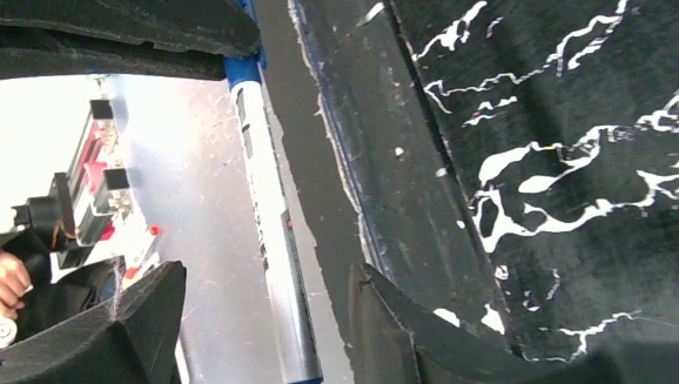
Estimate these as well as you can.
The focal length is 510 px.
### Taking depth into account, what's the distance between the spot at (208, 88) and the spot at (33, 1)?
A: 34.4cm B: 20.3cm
A: 34.4cm

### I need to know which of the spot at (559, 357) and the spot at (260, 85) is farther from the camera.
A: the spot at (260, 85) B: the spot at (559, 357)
B: the spot at (559, 357)

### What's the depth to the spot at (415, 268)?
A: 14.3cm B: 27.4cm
B: 27.4cm

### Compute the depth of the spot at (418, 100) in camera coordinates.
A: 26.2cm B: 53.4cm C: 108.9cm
A: 26.2cm

